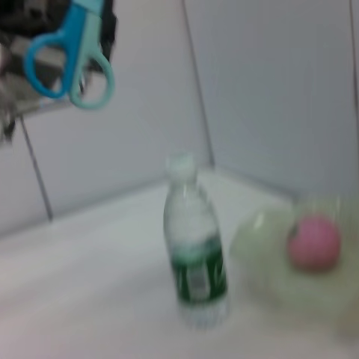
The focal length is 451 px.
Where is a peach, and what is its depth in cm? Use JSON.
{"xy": [313, 241], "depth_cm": 53.4}
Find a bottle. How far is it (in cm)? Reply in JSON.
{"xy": [194, 247], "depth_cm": 46.5}
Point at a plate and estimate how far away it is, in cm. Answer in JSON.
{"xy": [269, 247], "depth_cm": 58.8}
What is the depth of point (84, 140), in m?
0.904
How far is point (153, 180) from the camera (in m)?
0.983
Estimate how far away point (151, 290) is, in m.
0.588
